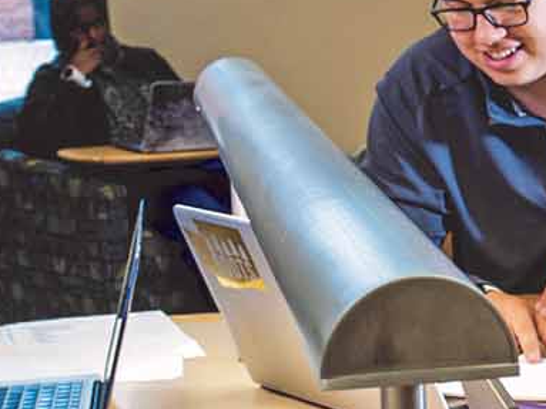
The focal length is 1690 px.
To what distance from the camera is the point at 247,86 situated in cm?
140

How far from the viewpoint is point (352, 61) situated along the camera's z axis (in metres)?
6.46

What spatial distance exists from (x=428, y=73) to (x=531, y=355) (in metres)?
0.72

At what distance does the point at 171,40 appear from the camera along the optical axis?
6356 millimetres

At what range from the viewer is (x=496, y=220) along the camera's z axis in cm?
274

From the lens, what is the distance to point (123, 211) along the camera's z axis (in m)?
5.06

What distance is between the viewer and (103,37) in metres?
5.95

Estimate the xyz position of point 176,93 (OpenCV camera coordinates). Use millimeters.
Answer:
(-291, -343, 5340)

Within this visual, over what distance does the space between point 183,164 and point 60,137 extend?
554 millimetres

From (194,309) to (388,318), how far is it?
4.54 meters

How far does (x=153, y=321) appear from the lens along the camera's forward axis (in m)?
2.76

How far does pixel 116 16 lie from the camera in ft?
20.8

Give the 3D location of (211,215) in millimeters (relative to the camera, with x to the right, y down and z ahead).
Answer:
(-71, 14, 2053)

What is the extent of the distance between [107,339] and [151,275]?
2541 mm

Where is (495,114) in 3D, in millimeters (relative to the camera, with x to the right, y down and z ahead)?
(357, -145, 2700)

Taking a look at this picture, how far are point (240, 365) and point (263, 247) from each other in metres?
1.62

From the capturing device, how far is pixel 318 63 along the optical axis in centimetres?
644
